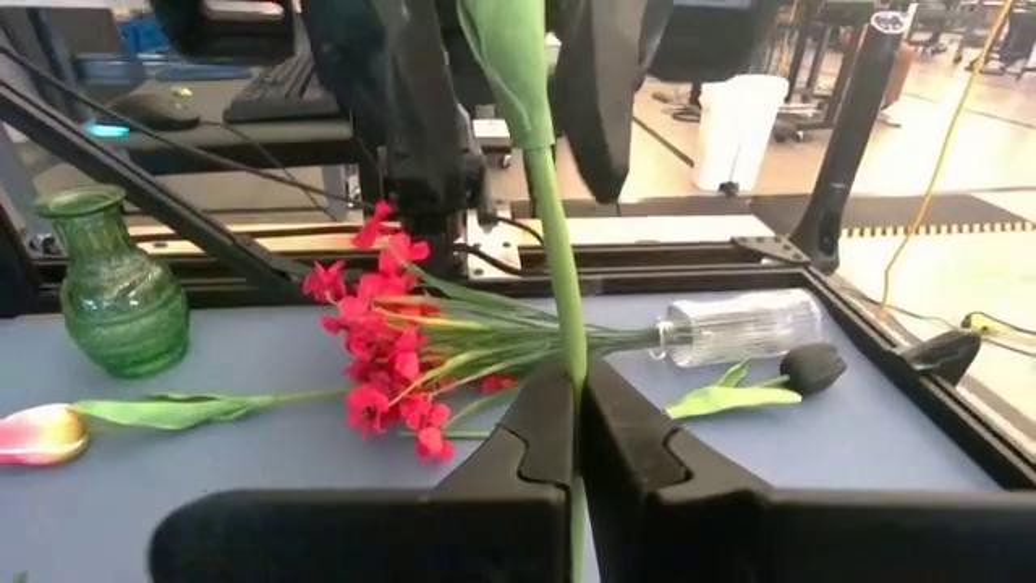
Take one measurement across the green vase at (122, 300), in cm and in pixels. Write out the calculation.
True span: about 13.9 cm
Endpoints: (93, 185), (142, 376)
Span in the image = sqrt((142 - 93)^2 + (376 - 185)^2) = 197 px
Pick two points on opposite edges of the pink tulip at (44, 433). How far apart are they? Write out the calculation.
True span: about 3.5 cm
Endpoints: (44, 405), (44, 463)
Span in the image = 463 - 405 = 58 px
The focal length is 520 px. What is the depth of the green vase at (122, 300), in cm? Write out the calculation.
Depth = focal length * true span / span in the image = 520 * 13.9 / 197 = 36.7 cm
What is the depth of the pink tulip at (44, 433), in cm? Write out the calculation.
Depth = focal length * true span / span in the image = 520 * 3.5 / 58 = 31.4 cm
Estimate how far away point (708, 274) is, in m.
0.508
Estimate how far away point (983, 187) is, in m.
3.102
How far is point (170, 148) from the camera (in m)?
0.661
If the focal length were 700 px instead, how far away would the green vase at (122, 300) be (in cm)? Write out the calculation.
Depth = focal length * true span / span in the image = 700 * 13.9 / 197 = 49.4 cm
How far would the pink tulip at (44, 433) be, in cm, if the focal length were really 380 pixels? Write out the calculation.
Depth = focal length * true span / span in the image = 380 * 3.5 / 58 = 22.9 cm
